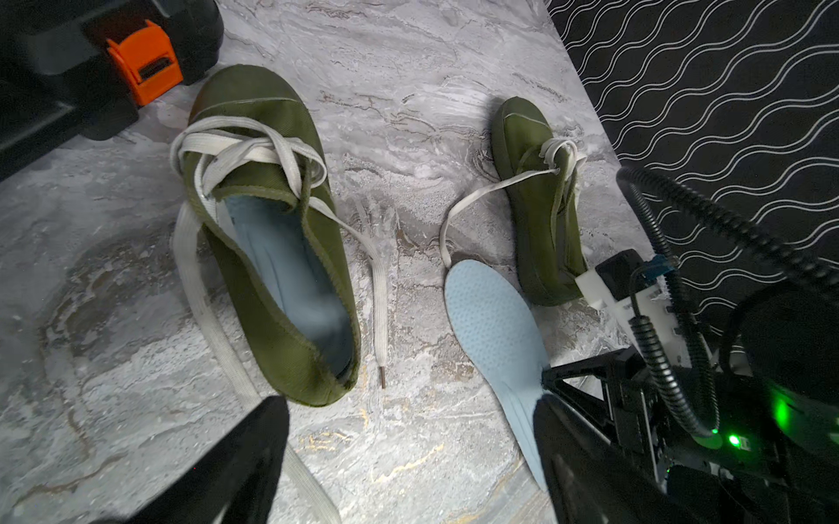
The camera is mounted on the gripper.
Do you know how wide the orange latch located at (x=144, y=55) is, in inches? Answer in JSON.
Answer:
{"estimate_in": 1.5}
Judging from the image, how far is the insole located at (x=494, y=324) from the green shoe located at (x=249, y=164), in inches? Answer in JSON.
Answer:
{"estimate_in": 10.6}
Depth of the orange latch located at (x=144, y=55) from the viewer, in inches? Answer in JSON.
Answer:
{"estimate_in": 7.8}
